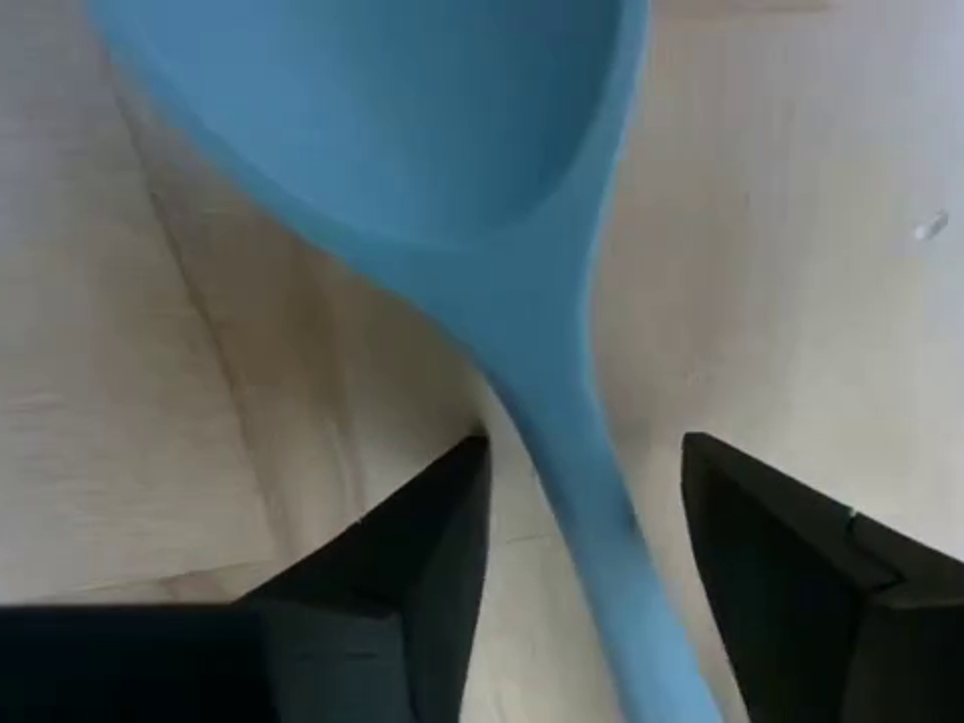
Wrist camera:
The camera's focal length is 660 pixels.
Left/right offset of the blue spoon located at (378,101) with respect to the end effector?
To be in line with the blue spoon located at (378,101), the fingertips should slide 0.029 metres left.
